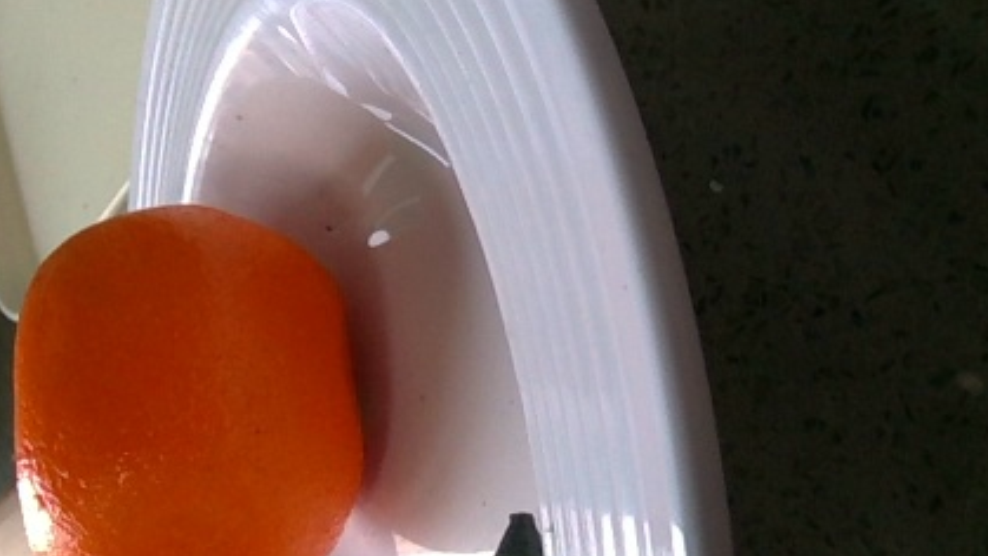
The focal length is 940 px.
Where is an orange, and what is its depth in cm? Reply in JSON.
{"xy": [187, 406], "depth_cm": 14.1}
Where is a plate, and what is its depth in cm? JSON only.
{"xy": [538, 274], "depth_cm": 7.6}
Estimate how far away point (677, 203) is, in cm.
14.4
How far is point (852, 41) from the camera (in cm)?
12.3
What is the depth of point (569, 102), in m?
0.066
